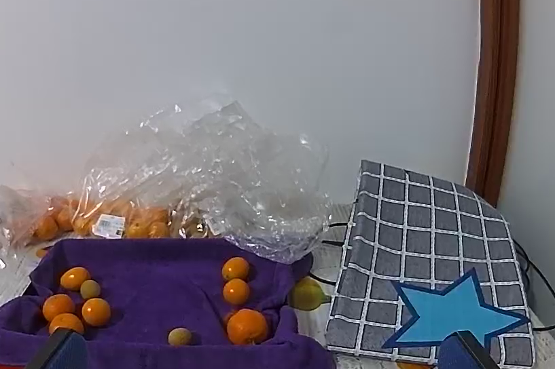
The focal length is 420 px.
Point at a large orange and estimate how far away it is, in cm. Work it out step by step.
Pixel: (246, 327)
Edges: (226, 326), (267, 326)
Apparent span = 267 − 226 = 41 px
True span ≈ 4.3 cm
Distance from the camera = focal length × true span / apparent span = 420 × 4.3 / 41 = 44.0 cm
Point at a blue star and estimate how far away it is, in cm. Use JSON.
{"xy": [453, 309], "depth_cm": 44.0}
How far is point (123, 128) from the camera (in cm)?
67.9
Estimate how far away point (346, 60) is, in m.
0.65
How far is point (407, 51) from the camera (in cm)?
64.1
